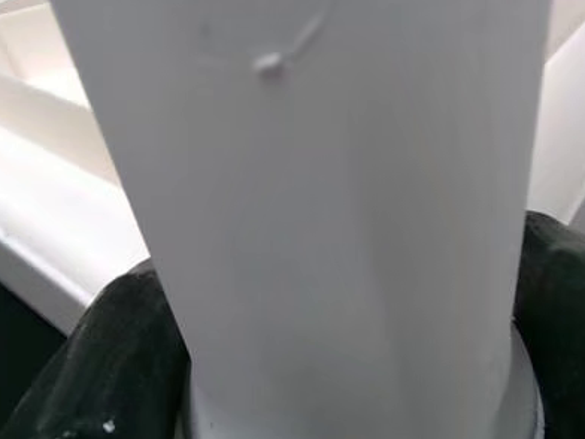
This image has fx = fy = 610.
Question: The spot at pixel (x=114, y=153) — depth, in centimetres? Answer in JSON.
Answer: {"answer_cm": 5.7}

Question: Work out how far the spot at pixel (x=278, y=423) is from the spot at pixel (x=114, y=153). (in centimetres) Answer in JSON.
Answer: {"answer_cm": 3.1}

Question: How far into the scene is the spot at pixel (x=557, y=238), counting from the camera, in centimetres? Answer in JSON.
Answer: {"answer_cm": 7.3}

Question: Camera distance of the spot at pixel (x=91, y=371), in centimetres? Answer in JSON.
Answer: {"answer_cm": 6.2}

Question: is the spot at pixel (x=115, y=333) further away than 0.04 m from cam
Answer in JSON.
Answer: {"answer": true}

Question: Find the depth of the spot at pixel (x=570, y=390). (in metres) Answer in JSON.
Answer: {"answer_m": 0.061}

